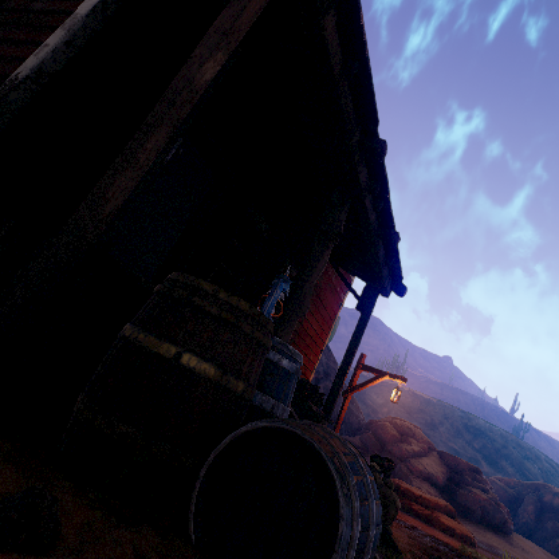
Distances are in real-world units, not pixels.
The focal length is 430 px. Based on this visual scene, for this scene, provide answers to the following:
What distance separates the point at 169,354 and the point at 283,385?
2.91ft

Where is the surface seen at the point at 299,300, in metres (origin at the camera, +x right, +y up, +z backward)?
(0.26, -0.23, -5.17)

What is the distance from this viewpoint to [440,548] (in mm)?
7908

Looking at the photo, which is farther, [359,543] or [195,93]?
[195,93]

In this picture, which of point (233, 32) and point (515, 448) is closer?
point (233, 32)

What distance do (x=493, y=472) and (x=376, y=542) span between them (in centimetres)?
6166

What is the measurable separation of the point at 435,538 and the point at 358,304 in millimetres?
5298

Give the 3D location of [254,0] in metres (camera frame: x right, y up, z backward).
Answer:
(-0.17, 1.94, -2.80)

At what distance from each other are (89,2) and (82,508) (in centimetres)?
413

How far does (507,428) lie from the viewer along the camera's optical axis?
77.3m

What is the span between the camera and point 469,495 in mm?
24021

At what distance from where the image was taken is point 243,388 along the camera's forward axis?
6.59 ft

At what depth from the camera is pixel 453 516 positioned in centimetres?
1381

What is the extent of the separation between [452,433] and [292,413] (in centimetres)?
6170

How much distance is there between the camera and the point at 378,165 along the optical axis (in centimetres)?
504

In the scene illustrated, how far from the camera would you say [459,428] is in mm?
58141

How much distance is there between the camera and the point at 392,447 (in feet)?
88.6

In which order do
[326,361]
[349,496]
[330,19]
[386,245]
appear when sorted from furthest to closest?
[326,361]
[386,245]
[330,19]
[349,496]

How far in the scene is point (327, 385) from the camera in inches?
1266

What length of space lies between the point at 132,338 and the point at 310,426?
2.80 ft

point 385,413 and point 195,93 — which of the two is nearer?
point 195,93

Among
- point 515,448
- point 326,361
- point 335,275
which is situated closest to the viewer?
point 335,275

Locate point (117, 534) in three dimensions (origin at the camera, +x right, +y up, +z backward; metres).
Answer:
(-0.49, -0.77, -1.45)
